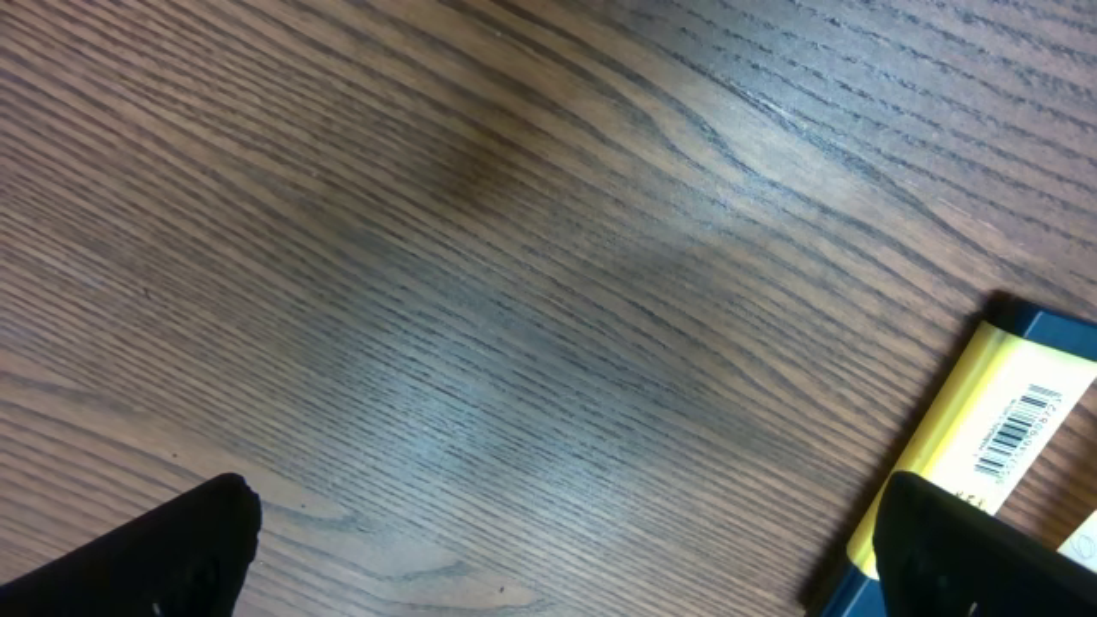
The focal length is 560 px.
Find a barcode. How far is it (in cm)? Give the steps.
Pixel: (1003, 448)
Opposite edges: (986, 473), (1044, 388)
Span in the image = sqrt((1044 - 986)^2 + (473 - 388)^2) = 103 px
Physical span ≈ 2.5 cm
Distance from the camera = focal length * physical span / span in the image = 560 * 2.5 / 103 = 13.6 cm
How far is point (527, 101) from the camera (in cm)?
13.3
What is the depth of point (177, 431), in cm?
17.8
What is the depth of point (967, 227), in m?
0.133
